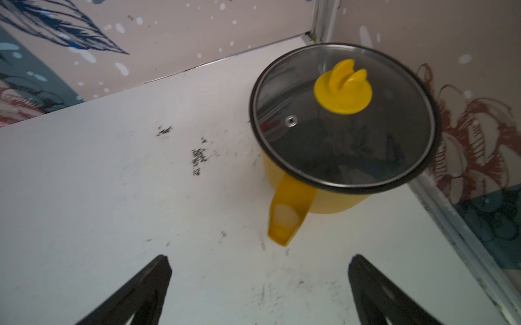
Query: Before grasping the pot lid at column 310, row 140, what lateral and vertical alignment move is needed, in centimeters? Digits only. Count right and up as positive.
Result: [+4.3, +3.2]
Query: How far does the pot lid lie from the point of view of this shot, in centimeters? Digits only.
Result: 15.7
